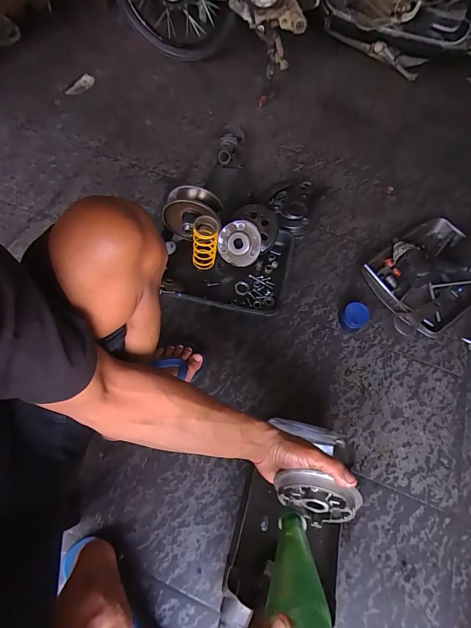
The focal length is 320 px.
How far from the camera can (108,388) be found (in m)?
0.38

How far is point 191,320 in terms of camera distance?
78.1 centimetres

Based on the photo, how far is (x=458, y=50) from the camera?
3.675 feet

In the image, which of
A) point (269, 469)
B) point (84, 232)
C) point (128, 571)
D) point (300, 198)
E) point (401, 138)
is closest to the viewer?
point (84, 232)

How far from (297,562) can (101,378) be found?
280 mm

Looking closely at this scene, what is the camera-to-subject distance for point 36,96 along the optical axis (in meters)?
1.18

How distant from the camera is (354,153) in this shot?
1.06m

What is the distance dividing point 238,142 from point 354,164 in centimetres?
38.1

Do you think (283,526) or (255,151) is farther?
(255,151)

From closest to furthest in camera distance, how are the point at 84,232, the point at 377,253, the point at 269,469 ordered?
the point at 84,232
the point at 269,469
the point at 377,253

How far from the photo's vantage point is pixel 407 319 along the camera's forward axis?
2.448 ft

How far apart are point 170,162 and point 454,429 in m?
1.05

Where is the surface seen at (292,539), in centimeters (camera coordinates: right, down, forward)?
(6.1, 24.4, 35.0)

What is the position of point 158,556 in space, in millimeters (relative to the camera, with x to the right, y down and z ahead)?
(-137, 433, 575)

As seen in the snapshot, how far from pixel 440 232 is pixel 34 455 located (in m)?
1.07

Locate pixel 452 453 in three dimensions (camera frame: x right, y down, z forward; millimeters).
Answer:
(454, 291, 673)

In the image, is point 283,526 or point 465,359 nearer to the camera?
point 283,526

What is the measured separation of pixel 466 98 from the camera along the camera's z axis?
1.21 metres

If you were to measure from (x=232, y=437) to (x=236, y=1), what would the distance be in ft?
4.25

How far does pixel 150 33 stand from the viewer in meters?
1.29

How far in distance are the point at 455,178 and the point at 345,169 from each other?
37.1 cm

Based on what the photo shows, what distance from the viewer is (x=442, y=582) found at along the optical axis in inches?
22.64
